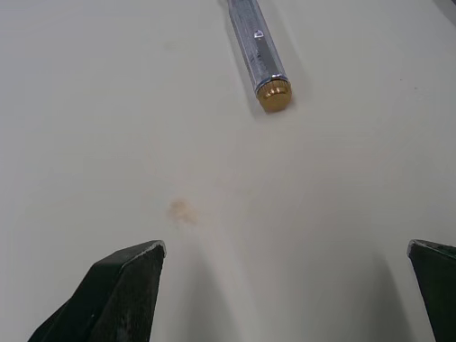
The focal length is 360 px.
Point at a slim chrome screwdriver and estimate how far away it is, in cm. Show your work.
Location: (262, 50)
Endpoints: (243, 60), (275, 47)
Size in the image = sqrt((275 - 243)**2 + (60 - 47)**2) = 35 px
Physical size ~ 1.5 cm
Depth = focal length * physical size / size in the image = 360 * 1.5 / 35 = 15.4 cm
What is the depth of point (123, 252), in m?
0.087
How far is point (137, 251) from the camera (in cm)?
8.6
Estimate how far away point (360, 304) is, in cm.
11.7
